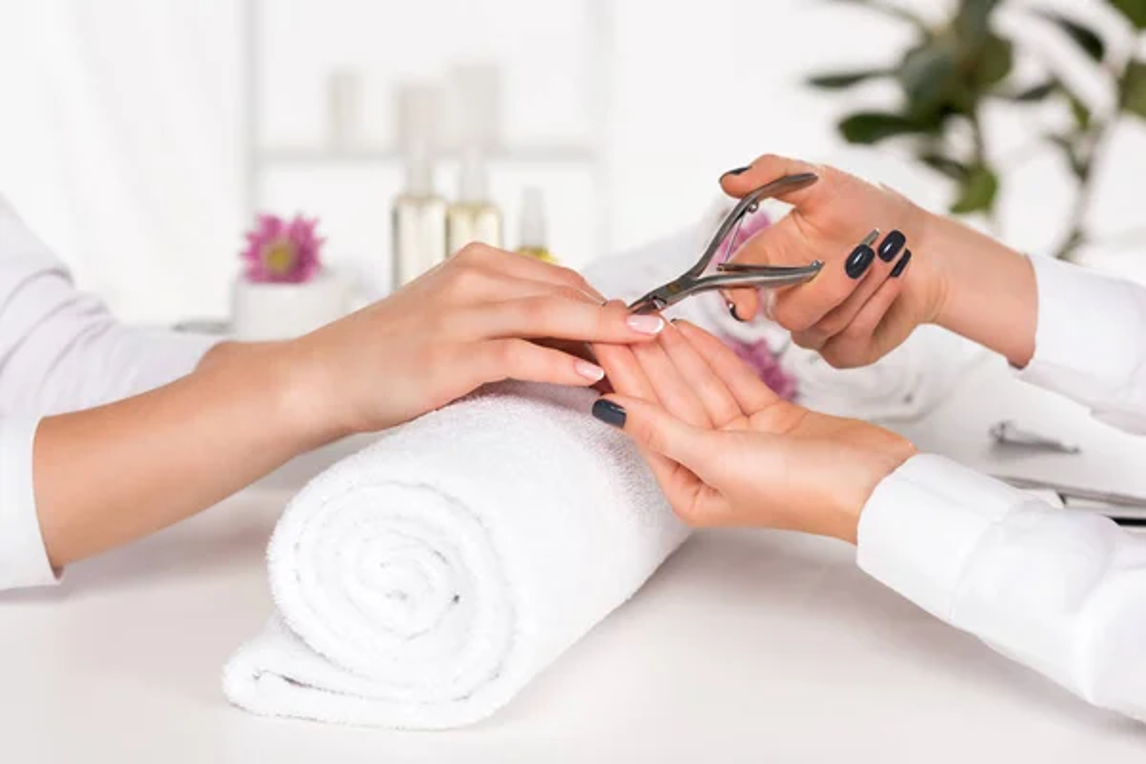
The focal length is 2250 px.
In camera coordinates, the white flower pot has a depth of 5.1 feet.
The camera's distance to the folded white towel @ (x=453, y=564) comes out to 3.2 feet.
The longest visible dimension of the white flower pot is 0.3 feet.
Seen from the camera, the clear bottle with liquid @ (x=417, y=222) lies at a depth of 5.7 feet.
